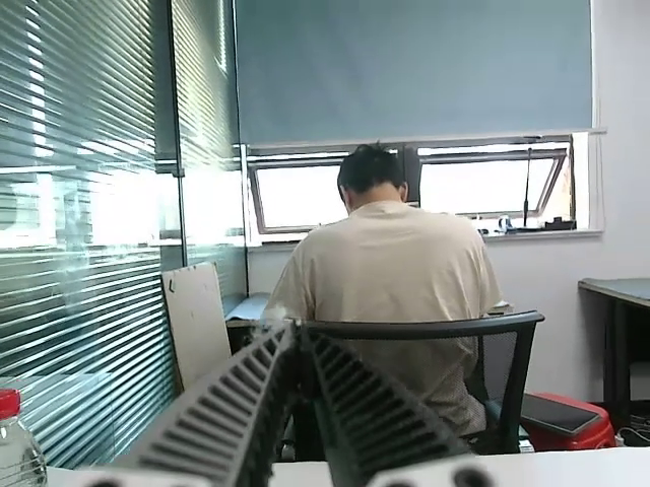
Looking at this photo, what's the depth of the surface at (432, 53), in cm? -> 221.4 centimeters.
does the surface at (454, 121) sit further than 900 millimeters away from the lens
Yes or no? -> Yes.
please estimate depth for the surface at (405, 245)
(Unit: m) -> 1.028 meters.
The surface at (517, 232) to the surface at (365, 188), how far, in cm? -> 135.3 centimeters.
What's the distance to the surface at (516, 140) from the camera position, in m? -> 2.277 meters.
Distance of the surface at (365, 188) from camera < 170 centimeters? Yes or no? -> Yes.
